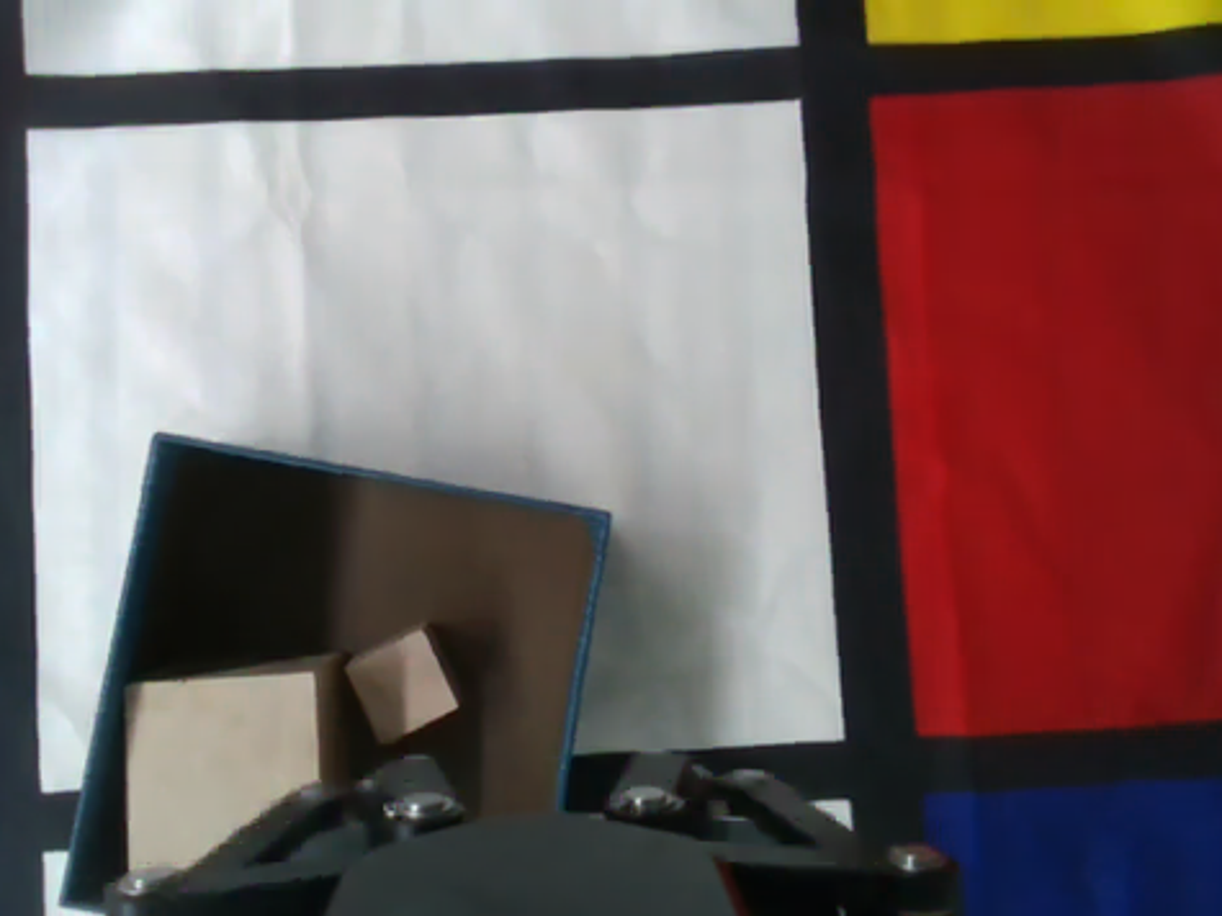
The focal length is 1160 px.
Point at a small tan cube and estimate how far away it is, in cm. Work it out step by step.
Location: (397, 675)
Edge pixels: (385, 645), (422, 727)
Span in the image = √((422 − 385)² + (727 − 645)²) = 90 px
Real span ≈ 3.1 cm
Depth = focal length × real span ÷ span in the image = 1160 × 3.1 ÷ 90 = 40.0 cm
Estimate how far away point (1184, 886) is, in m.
0.435
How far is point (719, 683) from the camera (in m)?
0.435
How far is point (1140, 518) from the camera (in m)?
0.444
